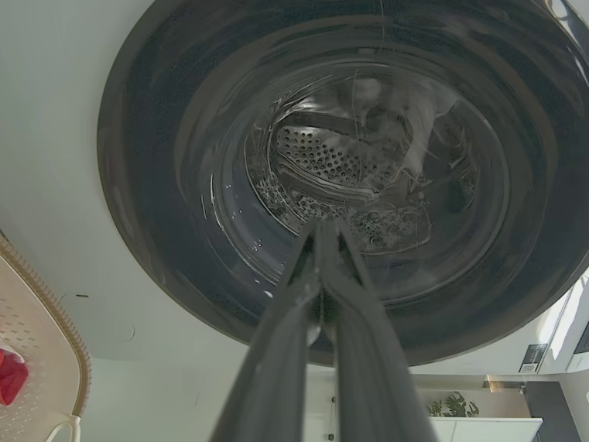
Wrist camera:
point (11, 321) depth estimate: 17.3 in
point (17, 440) z-depth: 16.7 in
real distance point (11, 321) to point (26, 400): 3.8 in
